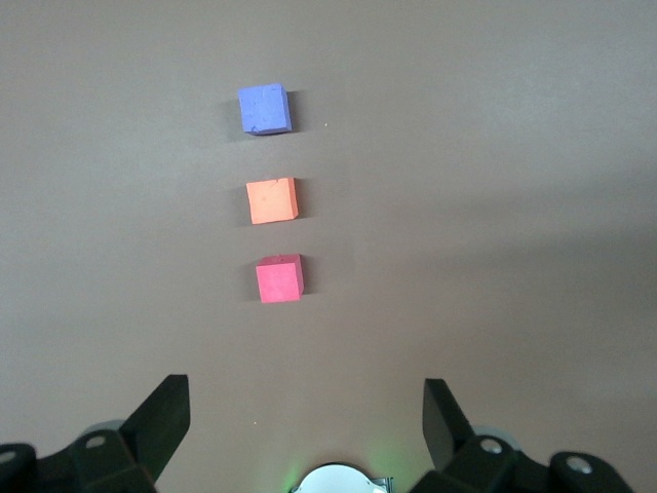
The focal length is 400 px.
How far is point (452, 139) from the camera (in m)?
0.604
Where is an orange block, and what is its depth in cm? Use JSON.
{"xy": [272, 197], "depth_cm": 57.5}
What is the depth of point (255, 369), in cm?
69.6
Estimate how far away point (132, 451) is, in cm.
11.3
